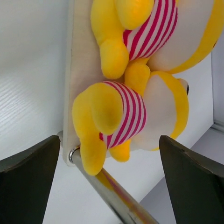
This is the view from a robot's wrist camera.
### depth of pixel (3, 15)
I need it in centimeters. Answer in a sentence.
The distance from the camera to pixel (3, 15) is 22.0 centimeters.

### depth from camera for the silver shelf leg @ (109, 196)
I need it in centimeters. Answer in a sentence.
The silver shelf leg @ (109, 196) lies at roughly 18.7 centimeters from the camera.

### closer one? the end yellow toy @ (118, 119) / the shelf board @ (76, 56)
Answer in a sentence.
The end yellow toy @ (118, 119) and the shelf board @ (76, 56) differ in depth, and the closer of them is the end yellow toy.

